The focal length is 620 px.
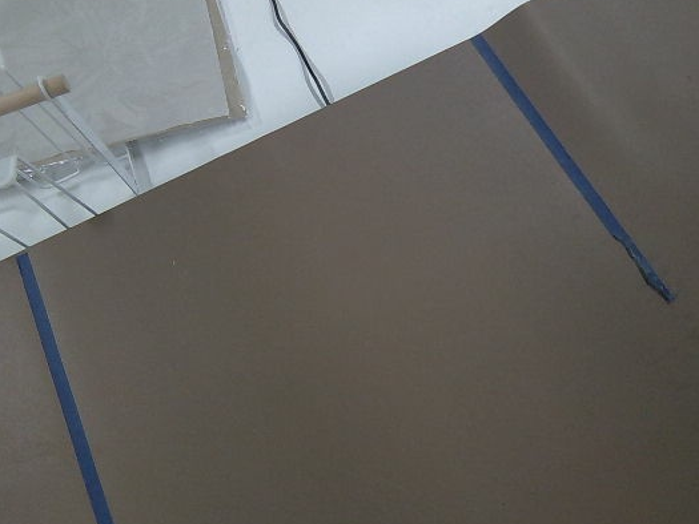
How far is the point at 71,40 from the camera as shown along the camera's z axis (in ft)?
2.20

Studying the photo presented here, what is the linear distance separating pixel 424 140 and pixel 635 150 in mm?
157

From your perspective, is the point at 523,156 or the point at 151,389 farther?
the point at 523,156

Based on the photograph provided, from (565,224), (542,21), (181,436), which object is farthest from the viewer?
(542,21)

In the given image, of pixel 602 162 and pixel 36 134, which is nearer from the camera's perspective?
pixel 602 162

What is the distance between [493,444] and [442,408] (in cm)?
3.9

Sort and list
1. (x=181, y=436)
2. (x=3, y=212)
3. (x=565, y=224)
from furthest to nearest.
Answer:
1. (x=3, y=212)
2. (x=565, y=224)
3. (x=181, y=436)

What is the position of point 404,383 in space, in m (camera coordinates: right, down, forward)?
(0.037, 0.083, 0.421)

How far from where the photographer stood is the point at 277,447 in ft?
1.36

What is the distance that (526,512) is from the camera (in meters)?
0.39

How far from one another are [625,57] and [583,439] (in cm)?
29.8

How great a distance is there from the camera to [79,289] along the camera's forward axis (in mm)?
464

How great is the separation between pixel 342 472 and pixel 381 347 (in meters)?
0.09

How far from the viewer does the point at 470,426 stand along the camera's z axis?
40.8 cm

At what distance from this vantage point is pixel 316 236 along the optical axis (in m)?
0.46

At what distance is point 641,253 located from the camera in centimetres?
43.9

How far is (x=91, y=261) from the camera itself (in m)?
0.47

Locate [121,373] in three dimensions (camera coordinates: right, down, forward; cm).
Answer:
(-16.3, 8.0, 43.9)

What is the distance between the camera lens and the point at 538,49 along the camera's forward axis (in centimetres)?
50.2

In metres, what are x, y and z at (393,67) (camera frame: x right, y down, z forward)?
(0.044, -0.198, 0.632)

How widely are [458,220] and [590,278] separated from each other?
0.10 metres

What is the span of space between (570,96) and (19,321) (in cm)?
45.4
